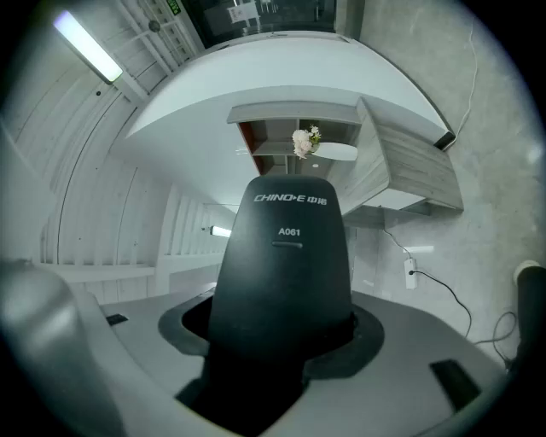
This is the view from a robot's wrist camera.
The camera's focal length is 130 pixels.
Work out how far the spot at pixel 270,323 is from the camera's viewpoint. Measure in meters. The depth is 0.067 meters.
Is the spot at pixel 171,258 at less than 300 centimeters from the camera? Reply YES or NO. YES
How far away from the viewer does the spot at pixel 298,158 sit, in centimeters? Its depth is about 90.6 centimeters.
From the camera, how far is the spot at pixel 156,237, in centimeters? About 135.6 centimeters from the camera.
